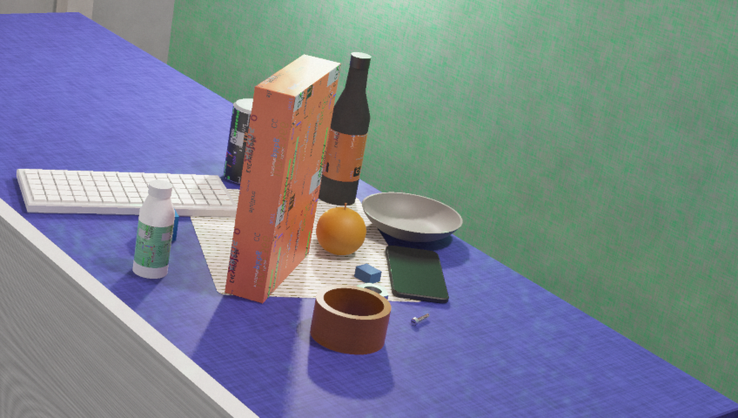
| further back: the phone at <416, 274> or point <5, 89> | point <5, 89> |
| the bottle at <347, 137> depth (feet) | 6.9 |
| distance between the phone at <416, 274> and the bottle at <347, 137> (feet) | 0.9 |
| true distance the block at <367, 273> to point <5, 89> (feet) | 2.7 |
